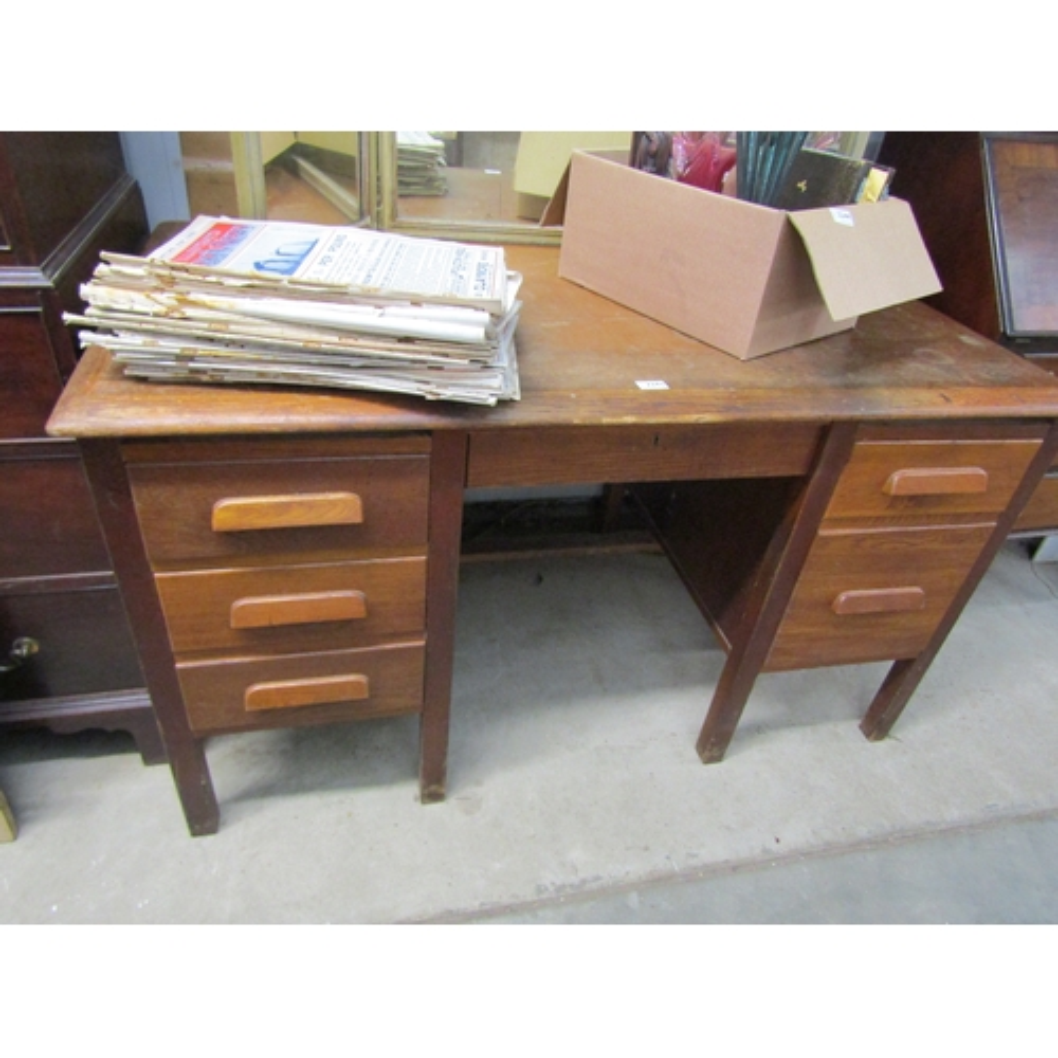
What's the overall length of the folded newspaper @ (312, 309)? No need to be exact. 2 ft
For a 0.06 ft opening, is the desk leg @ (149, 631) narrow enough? No
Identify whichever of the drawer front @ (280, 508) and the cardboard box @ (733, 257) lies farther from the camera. The cardboard box
